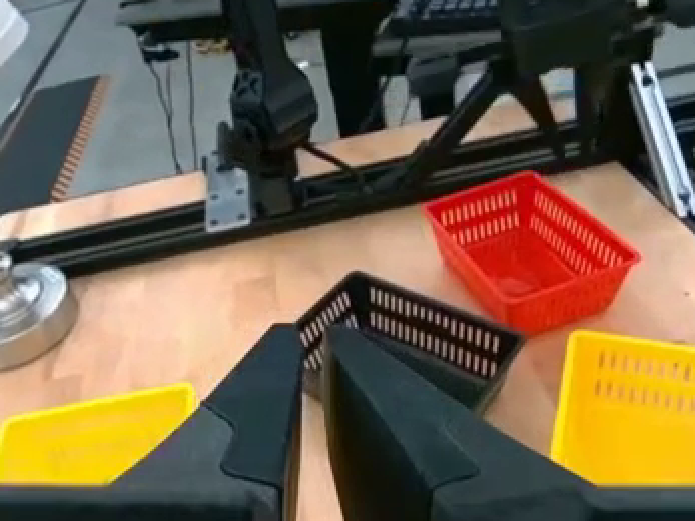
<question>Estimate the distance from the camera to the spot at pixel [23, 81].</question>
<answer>375.8 cm</answer>
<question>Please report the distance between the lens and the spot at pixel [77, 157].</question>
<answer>276.8 cm</answer>
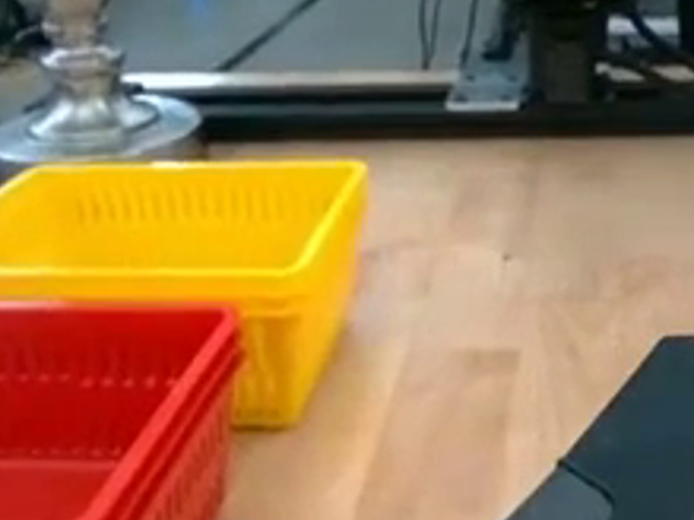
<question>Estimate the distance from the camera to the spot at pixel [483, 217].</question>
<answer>57.3 cm</answer>
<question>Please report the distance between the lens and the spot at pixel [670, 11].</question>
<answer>90.2 cm</answer>
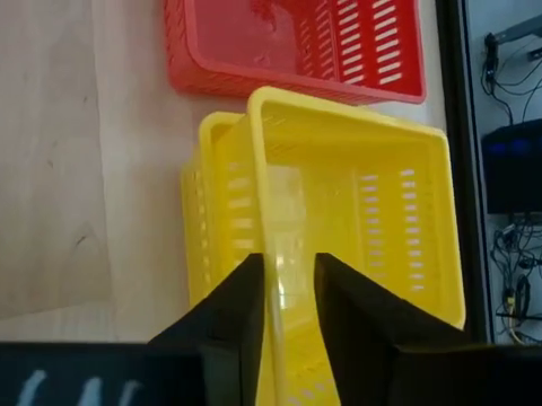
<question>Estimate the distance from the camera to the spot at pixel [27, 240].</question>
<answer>14.2 cm</answer>
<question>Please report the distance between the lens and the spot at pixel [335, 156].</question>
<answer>21.4 cm</answer>
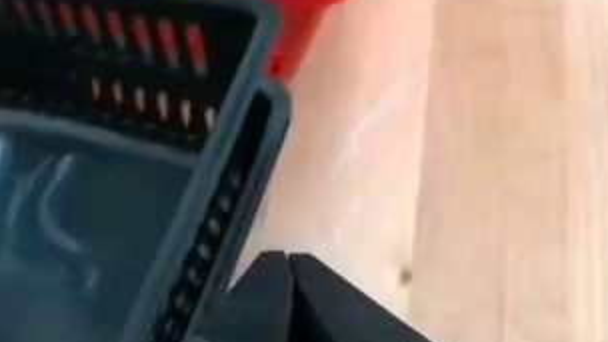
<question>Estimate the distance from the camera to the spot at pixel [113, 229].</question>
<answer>18.9 cm</answer>
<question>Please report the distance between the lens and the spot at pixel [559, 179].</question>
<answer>21.9 cm</answer>
